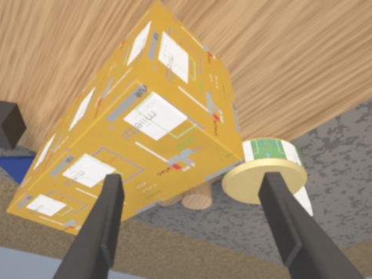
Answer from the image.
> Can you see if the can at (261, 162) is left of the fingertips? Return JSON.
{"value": false}
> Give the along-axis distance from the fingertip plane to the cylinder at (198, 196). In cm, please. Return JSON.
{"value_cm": 11.4}
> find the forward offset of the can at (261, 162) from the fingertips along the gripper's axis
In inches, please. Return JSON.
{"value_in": 3.7}
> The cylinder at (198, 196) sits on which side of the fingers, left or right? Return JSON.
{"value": "right"}
